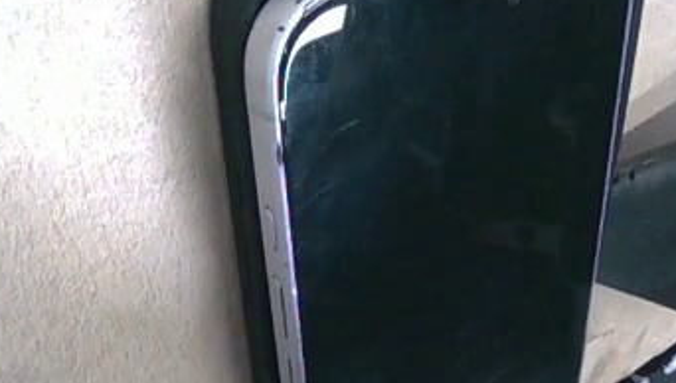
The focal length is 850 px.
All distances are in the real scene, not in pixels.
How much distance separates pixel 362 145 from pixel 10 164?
0.048 m

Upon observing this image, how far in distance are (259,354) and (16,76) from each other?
2.28 inches

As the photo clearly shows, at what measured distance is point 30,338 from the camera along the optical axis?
0.405ft

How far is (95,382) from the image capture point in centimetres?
13.3

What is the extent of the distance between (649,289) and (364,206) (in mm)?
95

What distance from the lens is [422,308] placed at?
0.479ft

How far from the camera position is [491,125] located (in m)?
0.140

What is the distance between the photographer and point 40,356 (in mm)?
125

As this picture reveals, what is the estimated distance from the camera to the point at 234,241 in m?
0.141

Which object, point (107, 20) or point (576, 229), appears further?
point (576, 229)

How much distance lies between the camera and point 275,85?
113 millimetres

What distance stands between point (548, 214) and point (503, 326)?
0.076ft

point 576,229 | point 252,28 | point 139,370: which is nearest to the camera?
point 252,28

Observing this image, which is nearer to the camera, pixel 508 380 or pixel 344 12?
pixel 344 12

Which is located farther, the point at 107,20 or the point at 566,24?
the point at 566,24

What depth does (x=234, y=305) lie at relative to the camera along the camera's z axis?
146 mm

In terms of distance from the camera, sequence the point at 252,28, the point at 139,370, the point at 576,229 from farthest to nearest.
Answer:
the point at 576,229
the point at 139,370
the point at 252,28

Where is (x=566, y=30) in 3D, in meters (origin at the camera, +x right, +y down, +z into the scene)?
(0.037, -0.026, 0.141)

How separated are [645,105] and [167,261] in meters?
0.126

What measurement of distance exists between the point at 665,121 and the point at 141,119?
141mm

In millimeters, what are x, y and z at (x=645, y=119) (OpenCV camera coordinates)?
(74, -17, 207)

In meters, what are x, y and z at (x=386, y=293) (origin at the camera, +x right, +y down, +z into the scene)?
(0.008, 0.017, 0.139)

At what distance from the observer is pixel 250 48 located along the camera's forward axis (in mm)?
115
